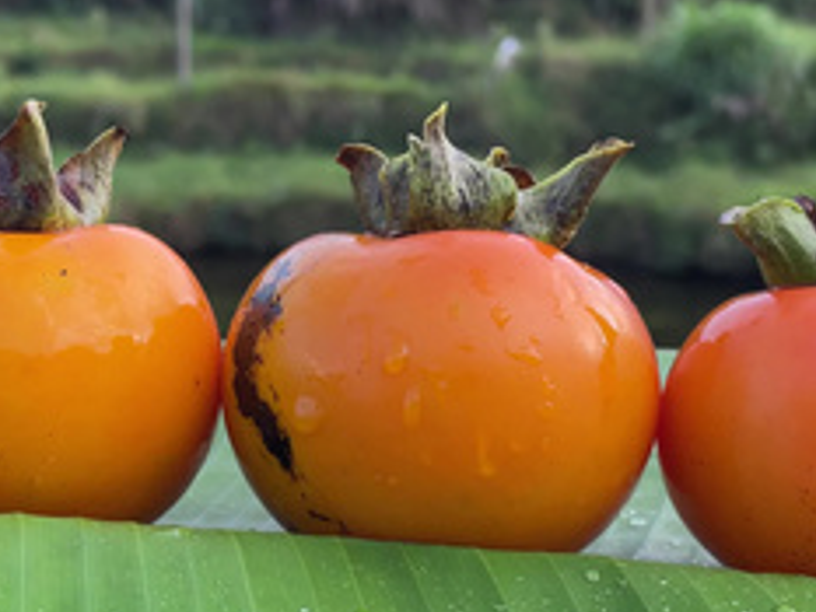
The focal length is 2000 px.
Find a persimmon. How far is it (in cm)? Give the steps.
Location: (443, 361)
Endpoints: (225, 424), (632, 306)
Span in pixels = sqrt((632 - 225)**2 + (424 - 306)**2) = 424 px
Physical span ~ 6.5 cm
Distance from the camera = focal length * physical span / span in pixels = 2000 * 6.5 / 424 = 30.7 cm
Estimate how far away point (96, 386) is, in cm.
31.4
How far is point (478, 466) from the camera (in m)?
0.305
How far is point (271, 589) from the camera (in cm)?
28.8
